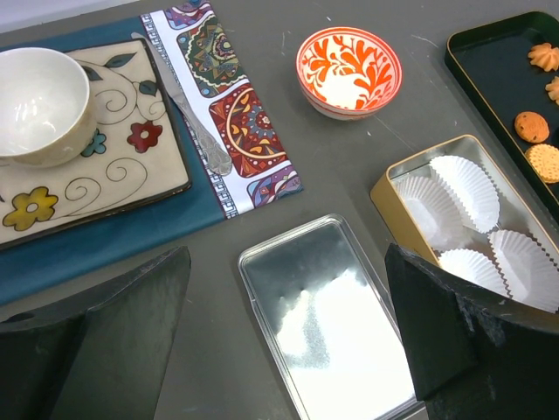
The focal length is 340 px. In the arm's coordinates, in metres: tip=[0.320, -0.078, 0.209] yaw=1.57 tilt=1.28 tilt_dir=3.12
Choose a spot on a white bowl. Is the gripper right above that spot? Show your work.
White bowl: pixel (47, 104)
Spot straight below the gripper: (276, 310)
Gap right in the picture ≈ -0.241 m
Gap up in the picture ≈ 0.198 m
Picture right, in the arm's axes = (cos(yaw), sin(yaw)) = (cos(1.57), sin(1.57)) = (0.001, 1.000)
Picture up, in the arm's axes = (-sin(yaw), cos(yaw)) = (-1.000, 0.001)
Move = gap right · picture right + gap up · picture up = -0.241 · (0.001, 1.000) + 0.198 · (-1.000, 0.001) = (-0.198, -0.241) m
Target = tip + move = (0.320, -0.078) + (-0.198, -0.241) = (0.122, -0.319) m
Length of the move = √((-0.198)² + (-0.241)²) = 0.312 m
Lined up (within 0.02 m)? 0.312 ≥ 0.02, so no
